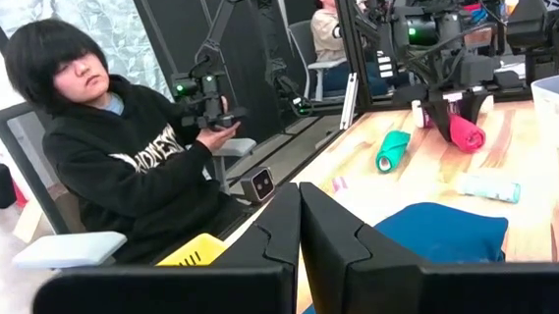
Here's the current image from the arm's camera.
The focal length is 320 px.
Along the viewing direction, how far away is the bottle at pixel (476, 185)? Report lengths in inches. Tell me briefly.
Answer:
The bottle at pixel (476, 185) sits about 16 in away.
The yellow basket at pixel (197, 254) sideways from the fingers: how far? Report lengths in inches. Tell me briefly.
Answer:
4 in to the left to line up with the yellow basket at pixel (197, 254).
What is the depth gap between the gripper fingertips and the yellow basket at pixel (197, 254), along the approach direction only? Report lengths in inches. Tell me briefly.
Answer:
8 in forward.
